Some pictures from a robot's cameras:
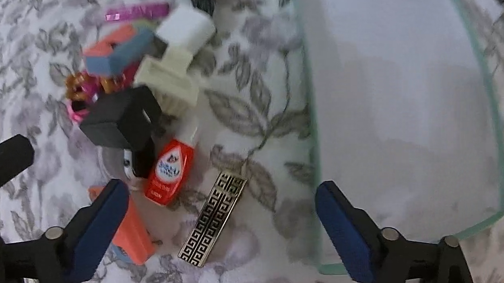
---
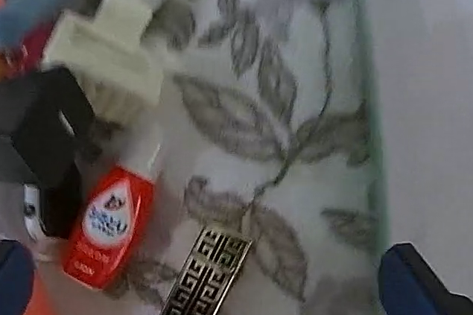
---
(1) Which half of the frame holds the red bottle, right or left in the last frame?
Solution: Left.
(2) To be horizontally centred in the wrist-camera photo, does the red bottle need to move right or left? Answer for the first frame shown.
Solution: Right.
